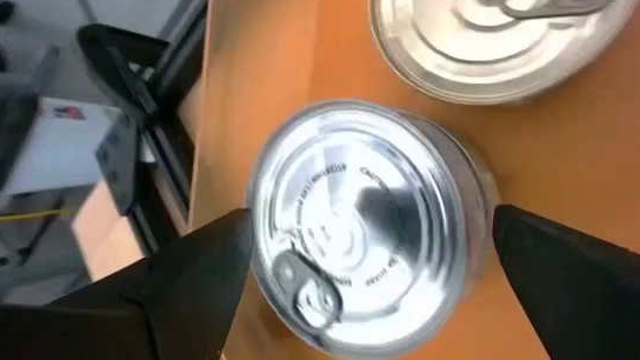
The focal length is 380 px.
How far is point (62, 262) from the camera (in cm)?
177.4
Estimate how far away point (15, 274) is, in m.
1.699
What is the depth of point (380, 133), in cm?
11.6
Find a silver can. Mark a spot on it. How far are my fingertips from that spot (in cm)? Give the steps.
Where the fingertips would meet: at (371, 219), depth ≈ 11.0 cm
Silver can: at (361, 225), depth ≈ 11.7 cm
Ahead = object depth - fingertip depth = 11.7 - 11.0 = 0.7 cm
Right of the fingertips ≈ -0.2 cm
Down from the fingertips ≈ 0.3 cm
Distance = √(ahead² + right² + down²) = √(0.7² + (-0.2)² + 0.3²) = 0.8 cm
